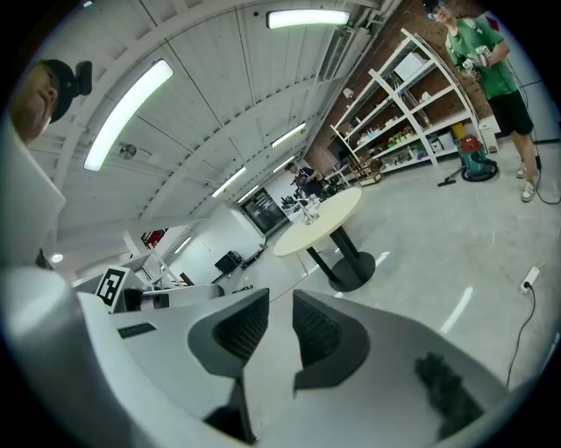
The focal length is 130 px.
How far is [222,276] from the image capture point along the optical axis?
5257 mm

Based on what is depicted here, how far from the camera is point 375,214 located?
1.89 metres

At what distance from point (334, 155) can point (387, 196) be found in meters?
3.29

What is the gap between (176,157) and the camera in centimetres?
182.7

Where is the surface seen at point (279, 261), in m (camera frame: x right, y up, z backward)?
(-0.086, -0.924, -3.290)

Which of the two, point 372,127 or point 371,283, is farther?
point 372,127

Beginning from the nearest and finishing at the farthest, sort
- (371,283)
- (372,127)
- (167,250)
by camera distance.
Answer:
(371,283) → (372,127) → (167,250)

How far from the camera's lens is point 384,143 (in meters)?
2.40

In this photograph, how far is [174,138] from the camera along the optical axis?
1.47 m

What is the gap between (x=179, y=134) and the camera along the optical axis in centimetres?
147.0

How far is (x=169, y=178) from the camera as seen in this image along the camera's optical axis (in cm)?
203.6

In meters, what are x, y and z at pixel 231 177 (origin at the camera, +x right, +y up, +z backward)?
(-1.367, 1.298, -3.302)

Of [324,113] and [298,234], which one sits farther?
[324,113]

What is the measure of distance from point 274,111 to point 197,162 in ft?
7.14

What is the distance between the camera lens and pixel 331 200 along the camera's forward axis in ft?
4.55

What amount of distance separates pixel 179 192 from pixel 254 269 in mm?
3095

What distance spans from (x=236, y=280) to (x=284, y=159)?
218.47 inches
